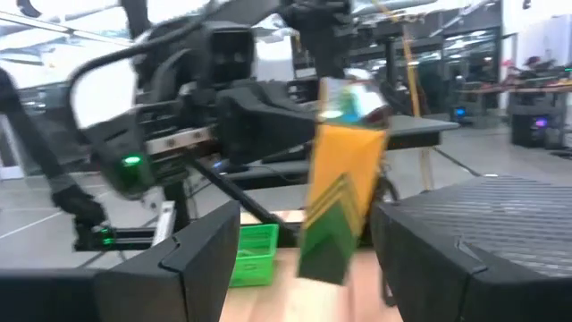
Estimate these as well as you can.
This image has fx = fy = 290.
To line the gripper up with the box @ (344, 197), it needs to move 0.7 in to the right.
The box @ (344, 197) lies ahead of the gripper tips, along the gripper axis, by 0.9 in.
